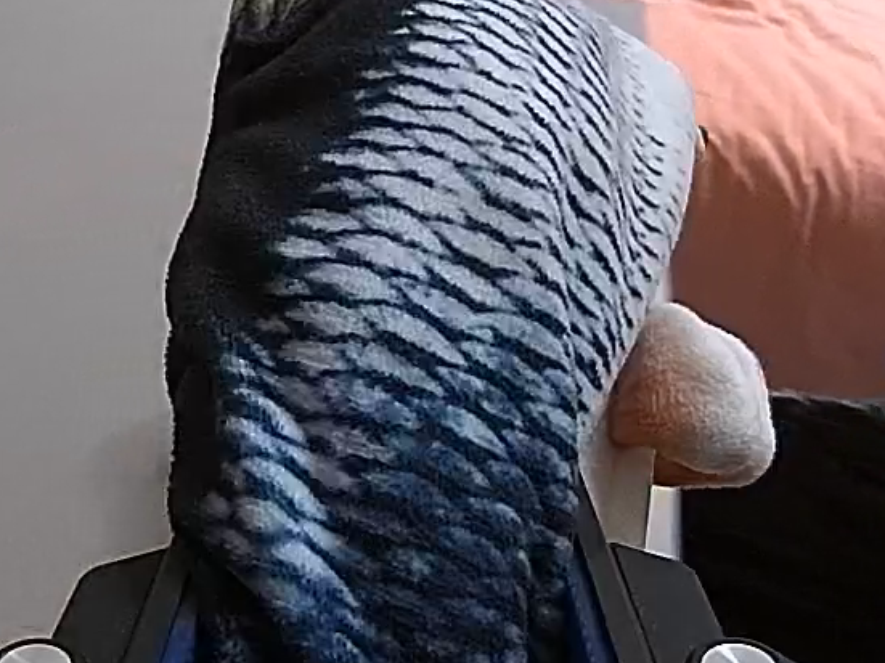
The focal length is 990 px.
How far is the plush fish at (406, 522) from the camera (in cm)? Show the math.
Physical size ≈ 4.1 cm
Edges: (170, 472), (572, 558)
Size in the image = √((572 − 170)² + (558 − 472)²) = 411 px
Depth = focal length × physical size / size in the image = 990 × 4.1 / 411 = 9.9 cm
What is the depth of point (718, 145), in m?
0.845
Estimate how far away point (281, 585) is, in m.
0.087
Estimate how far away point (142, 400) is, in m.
0.284
